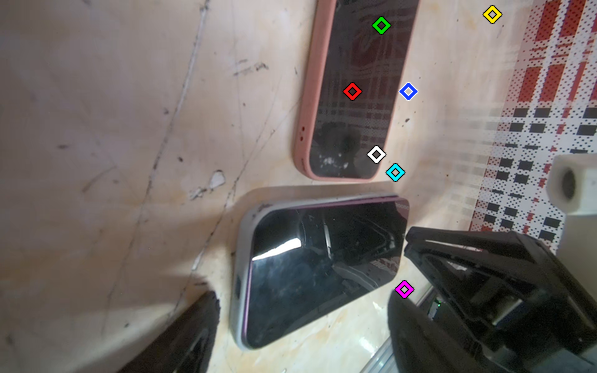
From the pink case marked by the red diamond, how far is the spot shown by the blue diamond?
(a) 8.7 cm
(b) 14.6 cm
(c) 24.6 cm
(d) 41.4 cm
a
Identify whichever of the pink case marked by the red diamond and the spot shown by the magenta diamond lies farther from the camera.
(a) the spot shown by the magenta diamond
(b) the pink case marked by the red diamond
a
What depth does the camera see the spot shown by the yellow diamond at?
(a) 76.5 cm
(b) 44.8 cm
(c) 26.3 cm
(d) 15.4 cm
c
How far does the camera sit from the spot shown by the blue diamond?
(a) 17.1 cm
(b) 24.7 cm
a
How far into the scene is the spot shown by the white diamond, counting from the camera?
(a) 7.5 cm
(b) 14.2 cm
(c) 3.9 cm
b
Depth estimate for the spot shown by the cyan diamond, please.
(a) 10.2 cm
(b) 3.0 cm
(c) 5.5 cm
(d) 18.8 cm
d
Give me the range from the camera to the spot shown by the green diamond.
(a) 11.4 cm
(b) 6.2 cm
a
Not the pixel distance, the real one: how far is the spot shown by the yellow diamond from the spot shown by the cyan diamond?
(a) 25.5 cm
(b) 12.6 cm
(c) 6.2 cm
a
